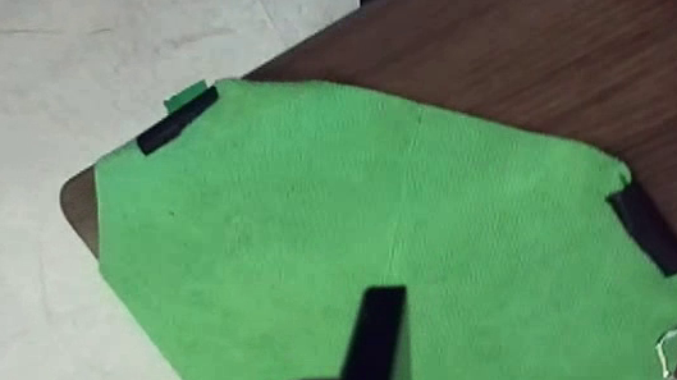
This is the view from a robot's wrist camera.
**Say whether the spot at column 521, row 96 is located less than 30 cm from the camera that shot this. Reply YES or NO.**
NO

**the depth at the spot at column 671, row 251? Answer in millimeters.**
408 mm or so.

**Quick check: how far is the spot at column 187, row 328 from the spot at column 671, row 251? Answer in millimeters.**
Roughly 258 mm in a straight line.

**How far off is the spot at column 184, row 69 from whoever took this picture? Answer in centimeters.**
It's roughly 123.1 cm from the lens.

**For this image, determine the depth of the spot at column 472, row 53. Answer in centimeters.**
The camera is 41.1 cm from the spot at column 472, row 53.

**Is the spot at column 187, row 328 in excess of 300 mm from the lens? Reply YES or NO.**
YES

